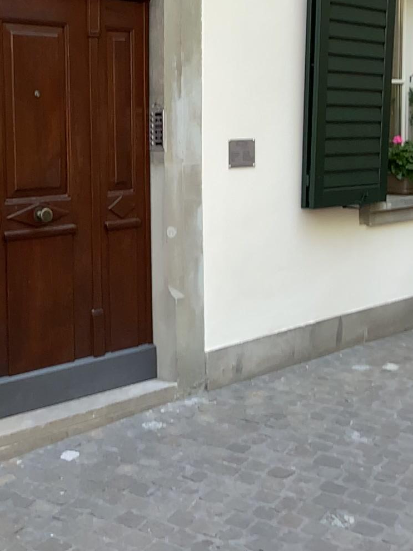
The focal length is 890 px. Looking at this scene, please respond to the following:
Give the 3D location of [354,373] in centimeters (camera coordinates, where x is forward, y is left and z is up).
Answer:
(488, -78, -52)

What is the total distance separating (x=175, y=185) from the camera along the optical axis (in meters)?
4.41

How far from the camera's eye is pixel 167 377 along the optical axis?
15.1ft

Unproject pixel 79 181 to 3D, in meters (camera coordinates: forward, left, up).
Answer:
(4.12, 0.59, 0.44)

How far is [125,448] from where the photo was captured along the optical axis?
3.82 m

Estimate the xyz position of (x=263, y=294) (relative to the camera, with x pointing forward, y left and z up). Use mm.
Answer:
(4911, -306, -100)

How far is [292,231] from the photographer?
16.5 feet

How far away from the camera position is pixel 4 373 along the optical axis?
3927 millimetres

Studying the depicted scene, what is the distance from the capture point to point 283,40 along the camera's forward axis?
190 inches

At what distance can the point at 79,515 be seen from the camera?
3238 mm

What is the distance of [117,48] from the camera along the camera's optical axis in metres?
4.16

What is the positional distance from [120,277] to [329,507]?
1554 mm

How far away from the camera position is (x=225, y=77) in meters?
4.45
